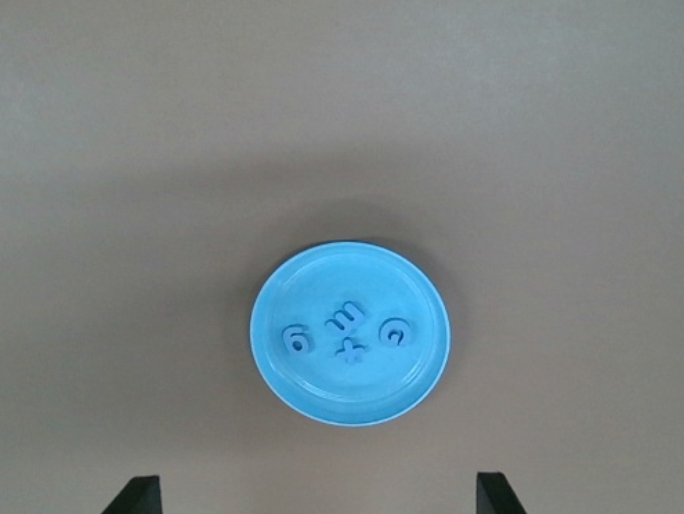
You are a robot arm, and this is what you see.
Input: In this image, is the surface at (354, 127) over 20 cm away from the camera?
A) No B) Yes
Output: B
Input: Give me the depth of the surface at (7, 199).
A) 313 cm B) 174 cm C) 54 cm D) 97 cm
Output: C
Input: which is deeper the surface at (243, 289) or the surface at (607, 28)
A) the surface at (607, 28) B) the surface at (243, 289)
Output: B
